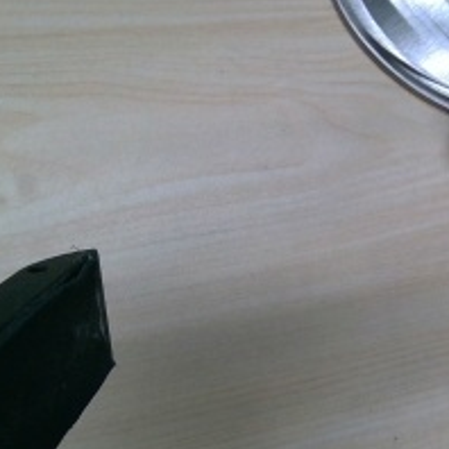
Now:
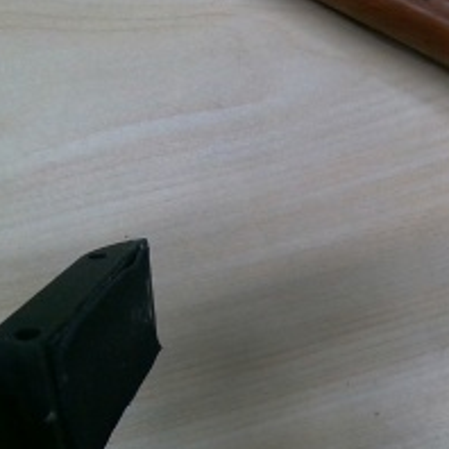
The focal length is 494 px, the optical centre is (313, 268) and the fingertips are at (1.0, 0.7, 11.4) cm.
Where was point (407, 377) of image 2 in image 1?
[421, 407]
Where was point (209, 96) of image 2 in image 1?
[258, 159]
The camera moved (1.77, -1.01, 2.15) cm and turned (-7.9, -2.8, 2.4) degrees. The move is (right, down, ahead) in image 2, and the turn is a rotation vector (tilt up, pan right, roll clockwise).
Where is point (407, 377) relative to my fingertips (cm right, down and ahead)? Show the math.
In image 1: (421, 407)
Lens distortion: small
With the camera's turn undone = (421, 407) rotated by (7.9, 2.8, -2.4) degrees = (447, 332)
Parallax in y = 332 - 377 = -45 px
Pixels from centre = 332 - 268 = 64 px
Depth = (focal length · move down - pixels from centre · move ahead) / parallax = (494 · (-1.01) - 64 · 2.15) / (-45) = (-498.94 - 137.6) / (-45) = -636.54 / (-45) = 14.1 cm
Right of the camera = (x - centre x) · depth / focal length = (407 - 313) · 14.1 / 494 = 2.7 cm
Down from the camera = (y - centre y) · depth / focal length = (377 - 268) · 14.1 / 494 = 3.1 cm
Offset = (right, down, depth) - fingertips = (2.7, 3.1, 14.1) - (1.0, 0.7, 11.4) = (1.7, 2.4, 2.7) cm
Between the fingers? no
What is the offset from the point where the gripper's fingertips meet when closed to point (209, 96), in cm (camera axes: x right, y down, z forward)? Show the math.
In image 1: (258, 159)
Lens distortion: small
With the camera's turn undone = (258, 159) rotated by (7.9, 2.8, -2.4) degrees = (274, 88)
Parallax in x = 274 - 209 = 65 px
Pixels from centre = 274 - 313 = -39 px
Depth = (focal length · move right - pixels from centre · move ahead) / parallax = (494 · 1.77 - (-39) · 2.15) / 65 = (874.38 - (-83.85)) / 65 = 958.23 / 65 = 14.7 cm
Right of the camera = (x - centre x) · depth / focal length = (209 - 313) · 14.7 / 494 = -3.1 cm
Down from the camera = (y - centre y) · depth / focal length = (96 - 268) · 14.7 / 494 = -5.1 cm
Offset = (right, down, depth) - fingertips = (-3.1, -5.1, 14.7) - (1.0, 0.7, 11.4) = (-4.1, -5.8, 3.3) cm
Between the fingers? no
